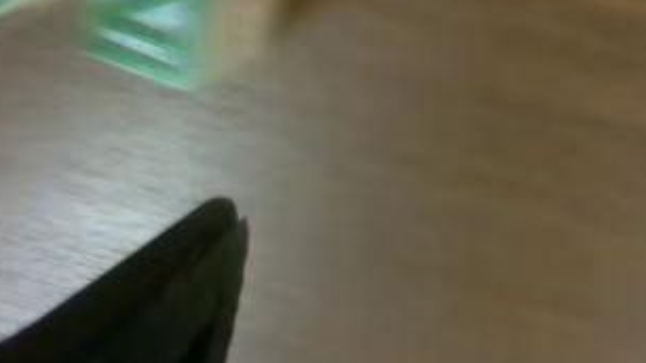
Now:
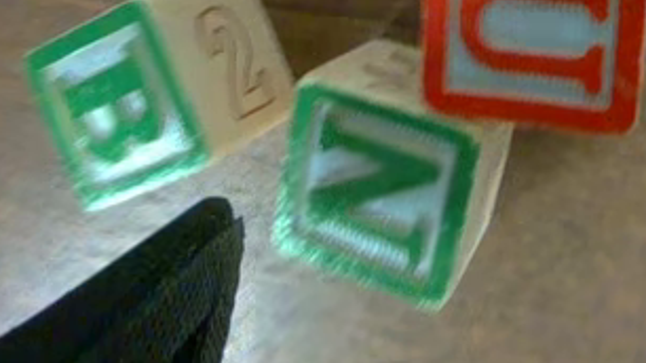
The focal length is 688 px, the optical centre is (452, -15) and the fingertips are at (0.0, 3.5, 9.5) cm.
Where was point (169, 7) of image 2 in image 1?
out of view
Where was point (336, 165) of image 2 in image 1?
out of view
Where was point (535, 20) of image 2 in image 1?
out of view
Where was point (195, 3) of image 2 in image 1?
out of view
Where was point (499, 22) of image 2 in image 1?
out of view
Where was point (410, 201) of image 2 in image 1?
[168, 12]
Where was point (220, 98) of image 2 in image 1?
out of view
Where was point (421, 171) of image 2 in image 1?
out of view
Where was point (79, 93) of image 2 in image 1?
out of view
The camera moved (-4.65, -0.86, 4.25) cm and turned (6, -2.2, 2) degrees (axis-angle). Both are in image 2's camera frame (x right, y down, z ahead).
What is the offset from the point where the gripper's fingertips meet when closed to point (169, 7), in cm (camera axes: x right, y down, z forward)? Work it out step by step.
In image 1: out of view, so can't triangulate
Depth ≈ 11.2 cm
Right of the camera = (x − centre x) × depth / focal length = (169 − 452) × 11.2 / 688 = -4.6 cm
Down from the camera = (y − centre y) × depth / focal length = (7 − (-15)) × 11.2 / 688 = 0.4 cm
From the fingertips = (right, down, depth) − fingertips = (-4.6, 0.4, 11.2) − (0.0, 3.5, 9.5) = (-4.6, -3.1, 1.7) cm
Would the fingertips close on that exact spot? no
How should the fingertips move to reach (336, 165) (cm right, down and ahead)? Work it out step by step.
In image 1: out of view, so can't triangulate
Depth ≈ 10.1 cm
Right of the camera = (x − centre x) × depth / focal length = (336 − 452) × 10.1 / 688 = -1.7 cm
Down from the camera = (y − centre y) × depth / focal length = (165 − (-15)) × 10.1 / 688 = 2.6 cm
From the fingertips = (right, down, depth) − fingertips = (-1.7, 2.6, 10.1) − (0.0, 3.5, 9.5) = (-1.7, -0.9, 0.6) cm
Would the fingertips close on that exact spot? maybe
